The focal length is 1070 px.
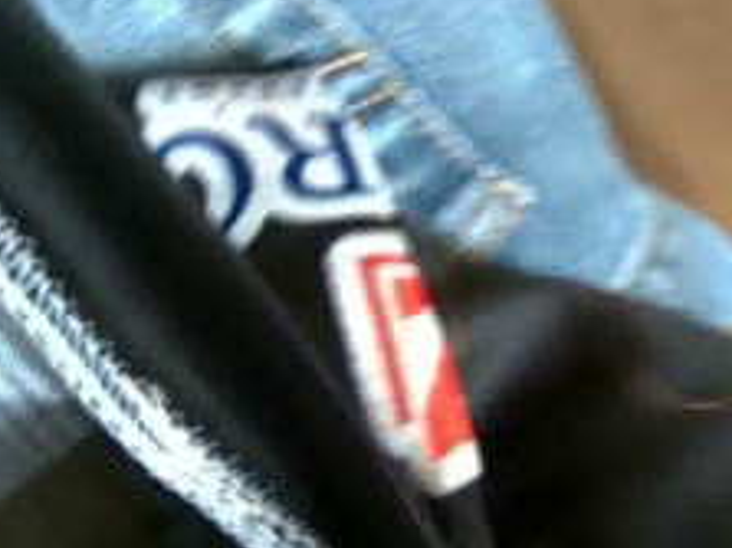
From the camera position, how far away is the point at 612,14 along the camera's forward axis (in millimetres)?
241

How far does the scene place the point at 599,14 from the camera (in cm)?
24.3

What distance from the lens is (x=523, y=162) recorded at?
0.514ft

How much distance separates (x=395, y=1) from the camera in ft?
0.47

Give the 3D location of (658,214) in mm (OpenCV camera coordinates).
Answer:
(48, -10, 172)

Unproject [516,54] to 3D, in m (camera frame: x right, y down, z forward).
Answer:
(0.022, -0.031, 0.156)

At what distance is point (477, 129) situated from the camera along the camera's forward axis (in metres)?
0.15

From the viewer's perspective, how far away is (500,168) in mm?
155

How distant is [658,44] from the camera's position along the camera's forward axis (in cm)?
23.6

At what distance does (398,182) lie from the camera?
0.15 m

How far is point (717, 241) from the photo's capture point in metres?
0.20

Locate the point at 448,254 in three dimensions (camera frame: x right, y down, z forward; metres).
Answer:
(0.012, -0.003, 0.150)
